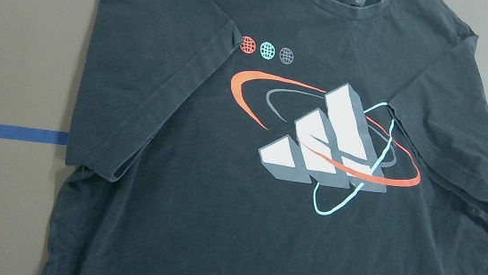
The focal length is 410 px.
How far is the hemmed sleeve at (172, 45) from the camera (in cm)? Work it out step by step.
Physical size: about 12.1 cm
Edge pixels: (93, 27), (227, 58)
Apparent size = sqrt((227 - 93)^2 + (58 - 27)^2) = 138 px
Depth = focal length * physical size / apparent size = 410 * 12.1 / 138 = 35.9 cm
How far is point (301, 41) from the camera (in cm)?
44.1
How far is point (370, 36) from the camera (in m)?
0.49
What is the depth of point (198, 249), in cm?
35.3
